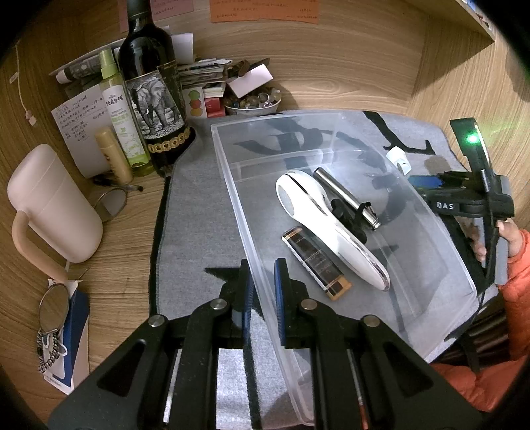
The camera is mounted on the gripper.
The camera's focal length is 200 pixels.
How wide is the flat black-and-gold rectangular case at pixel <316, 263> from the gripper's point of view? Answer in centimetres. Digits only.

2.3

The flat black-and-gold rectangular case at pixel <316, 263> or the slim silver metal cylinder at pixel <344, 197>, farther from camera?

slim silver metal cylinder

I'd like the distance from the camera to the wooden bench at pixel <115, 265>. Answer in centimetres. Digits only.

19.1

